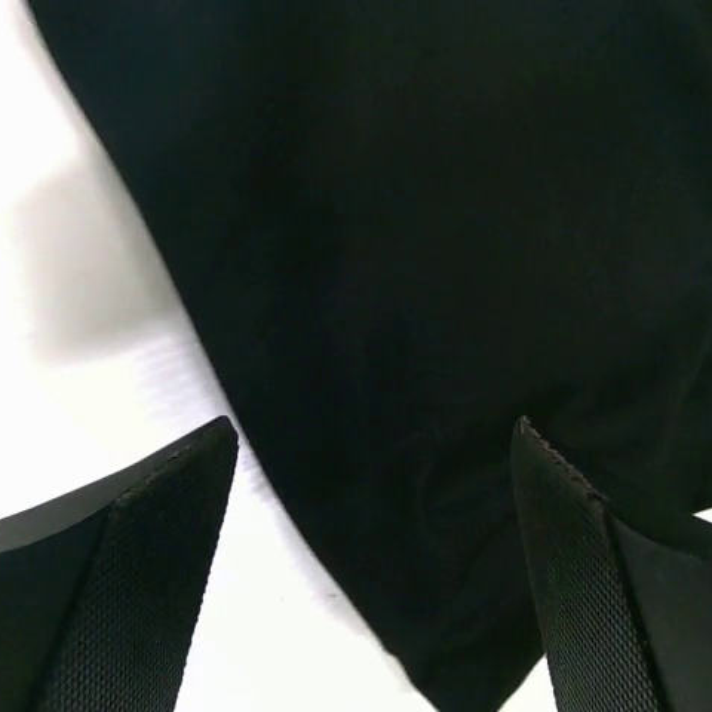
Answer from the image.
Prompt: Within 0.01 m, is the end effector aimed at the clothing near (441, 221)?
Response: No.

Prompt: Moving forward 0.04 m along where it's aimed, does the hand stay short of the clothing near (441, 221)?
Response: Yes.

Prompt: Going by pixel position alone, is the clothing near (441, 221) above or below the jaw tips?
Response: Above.

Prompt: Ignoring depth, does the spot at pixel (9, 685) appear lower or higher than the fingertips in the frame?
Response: Lower.

